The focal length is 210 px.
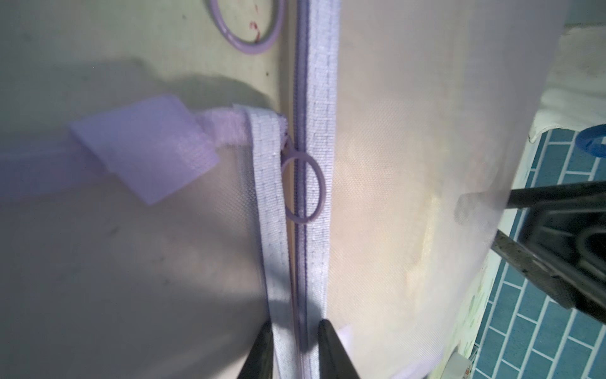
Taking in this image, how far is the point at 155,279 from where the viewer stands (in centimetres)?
6.2

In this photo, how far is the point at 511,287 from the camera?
55.7 centimetres

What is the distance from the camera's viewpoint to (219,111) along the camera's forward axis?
0.06 meters

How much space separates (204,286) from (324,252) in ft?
0.16

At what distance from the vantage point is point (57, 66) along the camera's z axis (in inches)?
1.72

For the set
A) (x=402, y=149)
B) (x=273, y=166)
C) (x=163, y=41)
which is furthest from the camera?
(x=402, y=149)

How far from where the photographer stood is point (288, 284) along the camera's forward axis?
3.65 inches

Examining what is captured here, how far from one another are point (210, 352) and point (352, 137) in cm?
9.5

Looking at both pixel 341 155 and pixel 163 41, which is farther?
pixel 341 155

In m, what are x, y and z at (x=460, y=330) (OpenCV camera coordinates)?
(0.302, 0.219, 0.390)

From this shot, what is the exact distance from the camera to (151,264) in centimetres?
6.1

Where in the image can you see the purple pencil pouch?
(410, 164)

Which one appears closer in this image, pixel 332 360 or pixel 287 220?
pixel 332 360

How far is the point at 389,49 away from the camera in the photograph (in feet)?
0.28

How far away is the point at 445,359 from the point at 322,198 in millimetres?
454

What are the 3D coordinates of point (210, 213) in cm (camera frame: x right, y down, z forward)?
(-2.8, 0.3, 6.8)

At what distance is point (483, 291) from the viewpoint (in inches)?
17.88

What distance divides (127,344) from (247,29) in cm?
9.3
